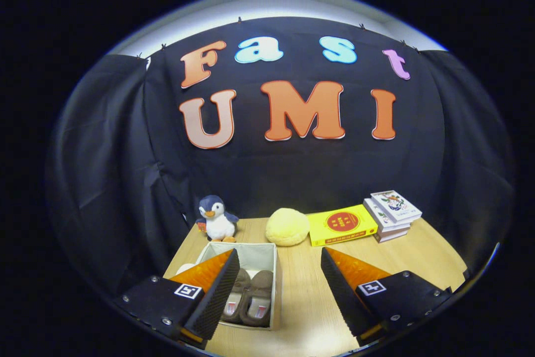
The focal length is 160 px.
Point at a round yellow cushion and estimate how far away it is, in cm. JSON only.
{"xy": [287, 227], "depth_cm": 52.2}
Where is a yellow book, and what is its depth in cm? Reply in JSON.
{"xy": [342, 224], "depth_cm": 57.1}
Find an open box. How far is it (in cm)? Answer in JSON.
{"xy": [275, 277], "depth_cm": 27.9}
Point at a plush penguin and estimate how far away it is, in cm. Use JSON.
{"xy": [216, 218], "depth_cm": 56.3}
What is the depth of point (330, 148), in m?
0.694
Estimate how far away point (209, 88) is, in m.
0.603
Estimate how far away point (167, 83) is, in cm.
59.3
